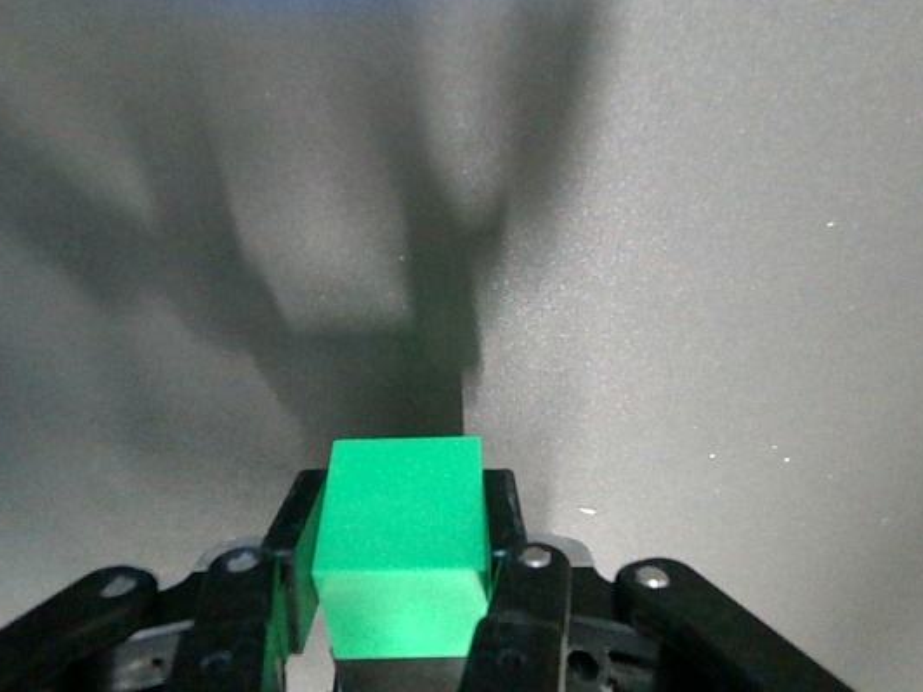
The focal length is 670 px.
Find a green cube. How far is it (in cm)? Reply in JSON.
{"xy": [403, 548], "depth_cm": 13.2}
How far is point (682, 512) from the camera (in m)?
0.20
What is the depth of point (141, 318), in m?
0.15
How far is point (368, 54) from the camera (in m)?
0.12
